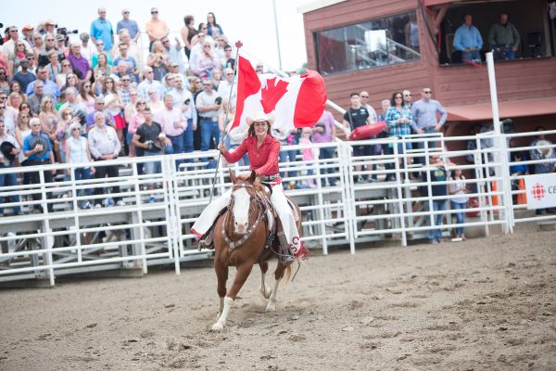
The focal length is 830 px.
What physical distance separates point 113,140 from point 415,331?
28.5ft

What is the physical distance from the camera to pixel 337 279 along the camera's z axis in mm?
13312

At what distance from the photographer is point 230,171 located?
9.71 m

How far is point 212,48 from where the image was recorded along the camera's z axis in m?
18.8

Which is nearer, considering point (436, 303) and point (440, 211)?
point (436, 303)

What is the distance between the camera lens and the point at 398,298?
10828 millimetres

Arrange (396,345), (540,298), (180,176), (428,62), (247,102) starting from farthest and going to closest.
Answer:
(428,62)
(180,176)
(247,102)
(540,298)
(396,345)

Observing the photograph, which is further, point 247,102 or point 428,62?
point 428,62

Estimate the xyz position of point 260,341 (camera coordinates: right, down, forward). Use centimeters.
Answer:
(-18, 166, 879)

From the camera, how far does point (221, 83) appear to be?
1750 centimetres

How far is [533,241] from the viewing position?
598 inches

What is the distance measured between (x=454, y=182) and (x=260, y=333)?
8.38 m

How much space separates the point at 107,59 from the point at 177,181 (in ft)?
14.3

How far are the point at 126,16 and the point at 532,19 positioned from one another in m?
11.3

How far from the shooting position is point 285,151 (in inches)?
659

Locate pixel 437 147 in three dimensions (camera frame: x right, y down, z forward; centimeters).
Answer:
(367, -88, 1903)

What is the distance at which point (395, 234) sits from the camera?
704 inches

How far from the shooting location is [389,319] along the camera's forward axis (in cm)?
938

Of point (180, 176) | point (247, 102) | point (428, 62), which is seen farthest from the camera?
point (428, 62)

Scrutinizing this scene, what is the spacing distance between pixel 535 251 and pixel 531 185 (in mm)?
3758

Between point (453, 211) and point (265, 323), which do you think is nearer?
point (265, 323)

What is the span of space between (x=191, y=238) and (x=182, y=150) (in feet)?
5.79

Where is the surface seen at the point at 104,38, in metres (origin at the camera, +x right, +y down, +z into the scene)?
(-3.96, -3.34, 18.86)
